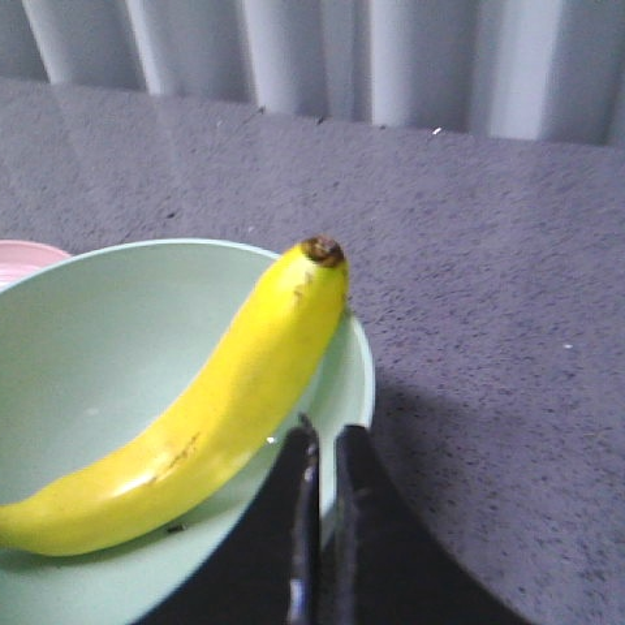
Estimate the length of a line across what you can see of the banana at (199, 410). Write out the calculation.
Actual span ≈ 16.6 cm
Endpoints: (21, 550), (345, 297)
Span in the image = √((345 - 21)² + (550 - 297)²) = 411 px
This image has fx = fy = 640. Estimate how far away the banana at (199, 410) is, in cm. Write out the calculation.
Distance from the camera = focal length · actual span / span in the image = 640 · 16.6 / 411 = 25.8 cm
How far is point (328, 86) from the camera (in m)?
0.642
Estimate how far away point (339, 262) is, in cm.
24.7
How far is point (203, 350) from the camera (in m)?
0.328
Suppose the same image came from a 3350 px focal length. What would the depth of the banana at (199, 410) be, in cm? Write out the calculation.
Distance from the camera = focal length · actual span / span in the image = 3350 · 16.6 / 411 = 135.3 cm
